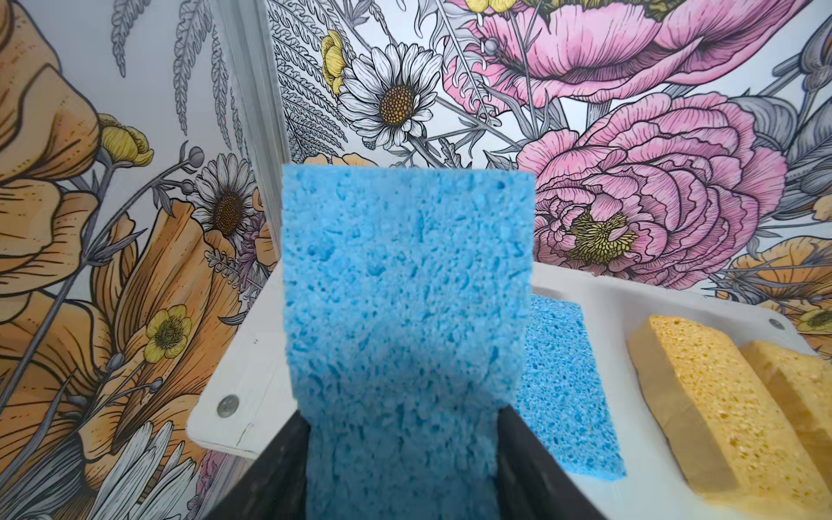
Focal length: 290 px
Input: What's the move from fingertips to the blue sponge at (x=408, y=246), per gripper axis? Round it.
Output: right 0.00 meters, then up 0.06 meters, then forward 0.00 meters
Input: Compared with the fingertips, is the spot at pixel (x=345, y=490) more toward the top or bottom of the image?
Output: bottom
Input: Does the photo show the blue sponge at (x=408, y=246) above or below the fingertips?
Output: above
